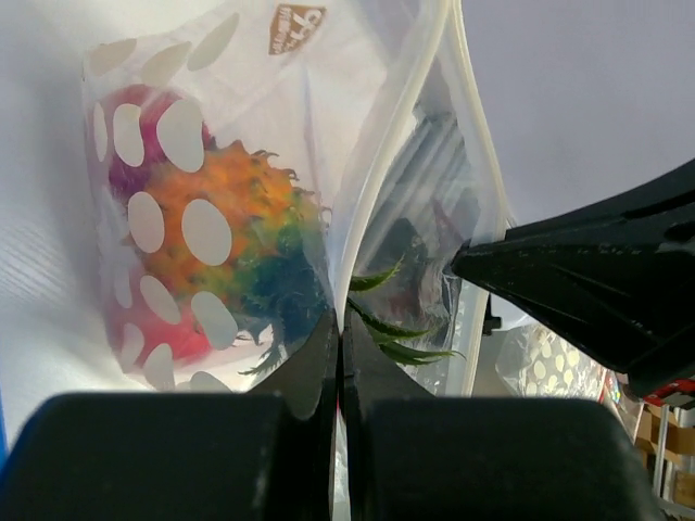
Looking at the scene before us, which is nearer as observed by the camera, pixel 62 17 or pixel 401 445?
pixel 401 445

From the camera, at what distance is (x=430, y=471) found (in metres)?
0.030

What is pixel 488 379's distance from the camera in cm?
65.6

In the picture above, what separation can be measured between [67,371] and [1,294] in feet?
0.221

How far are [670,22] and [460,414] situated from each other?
0.572m

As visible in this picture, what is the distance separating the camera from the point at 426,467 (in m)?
0.030

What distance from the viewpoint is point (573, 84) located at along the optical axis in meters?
0.518

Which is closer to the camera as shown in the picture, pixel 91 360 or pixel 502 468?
pixel 502 468

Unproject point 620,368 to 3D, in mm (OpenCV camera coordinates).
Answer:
(112, 43, 172)

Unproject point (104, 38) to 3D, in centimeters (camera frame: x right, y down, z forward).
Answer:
(-18.8, -17.4, 32.1)

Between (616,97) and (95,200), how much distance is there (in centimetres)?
56.8

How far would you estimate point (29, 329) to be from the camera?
0.935 ft

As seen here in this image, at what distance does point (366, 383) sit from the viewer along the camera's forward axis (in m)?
0.081

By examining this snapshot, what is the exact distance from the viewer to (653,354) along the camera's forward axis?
15.9cm

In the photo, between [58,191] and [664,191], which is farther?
[58,191]

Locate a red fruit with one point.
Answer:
(161,326)

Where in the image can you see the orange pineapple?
(234, 213)

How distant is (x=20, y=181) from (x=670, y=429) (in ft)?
10.168

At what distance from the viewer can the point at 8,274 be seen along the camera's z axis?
279 millimetres

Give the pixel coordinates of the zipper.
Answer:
(375, 162)
